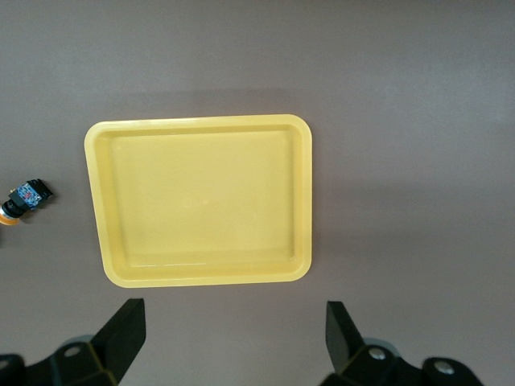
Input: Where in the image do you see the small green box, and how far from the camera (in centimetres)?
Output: Small green box not visible.
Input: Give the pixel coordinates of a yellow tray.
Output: (x=202, y=276)
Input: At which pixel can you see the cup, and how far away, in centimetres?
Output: Not found.
